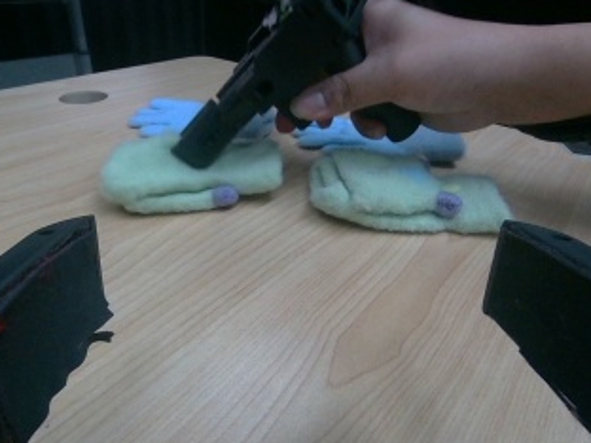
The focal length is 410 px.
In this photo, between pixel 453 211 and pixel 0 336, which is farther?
pixel 453 211

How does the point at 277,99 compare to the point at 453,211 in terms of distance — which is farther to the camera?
the point at 453,211

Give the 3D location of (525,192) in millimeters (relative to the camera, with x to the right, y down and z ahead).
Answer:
(162, -21, 308)

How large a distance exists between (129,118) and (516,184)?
33.2 cm

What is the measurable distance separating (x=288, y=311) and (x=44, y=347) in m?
0.125

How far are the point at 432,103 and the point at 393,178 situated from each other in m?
0.047

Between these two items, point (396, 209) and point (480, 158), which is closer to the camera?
point (396, 209)

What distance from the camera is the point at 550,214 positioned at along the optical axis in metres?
0.284

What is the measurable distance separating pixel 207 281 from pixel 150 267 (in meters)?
0.030

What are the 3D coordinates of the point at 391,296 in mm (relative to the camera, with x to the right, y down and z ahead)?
(45, 35, 200)

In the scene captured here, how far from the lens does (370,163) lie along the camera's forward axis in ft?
0.862

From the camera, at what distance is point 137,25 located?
1.550 metres

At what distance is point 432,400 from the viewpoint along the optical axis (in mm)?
154

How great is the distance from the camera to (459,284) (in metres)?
0.213

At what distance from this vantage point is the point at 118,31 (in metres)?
1.547

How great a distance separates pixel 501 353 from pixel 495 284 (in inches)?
3.98

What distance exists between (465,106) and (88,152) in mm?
264

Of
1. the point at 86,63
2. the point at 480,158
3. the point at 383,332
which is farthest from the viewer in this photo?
the point at 86,63

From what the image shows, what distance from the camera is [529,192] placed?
1.012 ft

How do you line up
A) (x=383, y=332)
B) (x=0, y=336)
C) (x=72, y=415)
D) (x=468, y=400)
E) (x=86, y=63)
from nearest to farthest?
1. (x=0, y=336)
2. (x=72, y=415)
3. (x=468, y=400)
4. (x=383, y=332)
5. (x=86, y=63)

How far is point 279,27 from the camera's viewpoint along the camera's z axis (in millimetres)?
207

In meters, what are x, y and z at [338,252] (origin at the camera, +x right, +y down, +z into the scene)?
(0.022, 0.017, 0.225)

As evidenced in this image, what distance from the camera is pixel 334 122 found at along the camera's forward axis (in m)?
0.372
